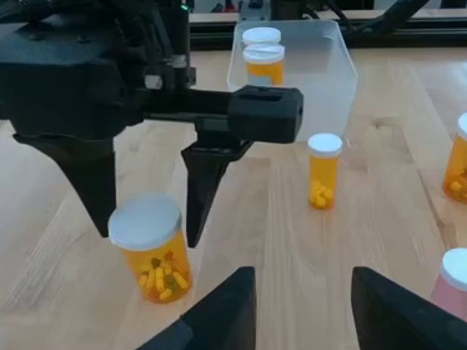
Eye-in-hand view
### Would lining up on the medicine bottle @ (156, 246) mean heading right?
no

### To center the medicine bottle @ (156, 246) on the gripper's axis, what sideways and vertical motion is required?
left 0.078 m / down 0.044 m

